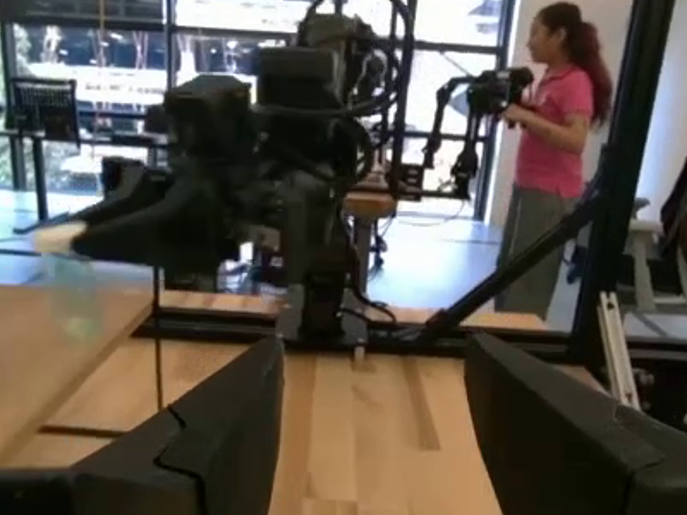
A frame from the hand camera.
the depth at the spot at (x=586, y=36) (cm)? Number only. 221.4
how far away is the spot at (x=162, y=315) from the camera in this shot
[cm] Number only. 78.3
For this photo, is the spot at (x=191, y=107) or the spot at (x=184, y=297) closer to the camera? spot at (x=191, y=107)
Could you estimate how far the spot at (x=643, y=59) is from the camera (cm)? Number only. 66.6
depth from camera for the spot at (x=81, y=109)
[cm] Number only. 376.0
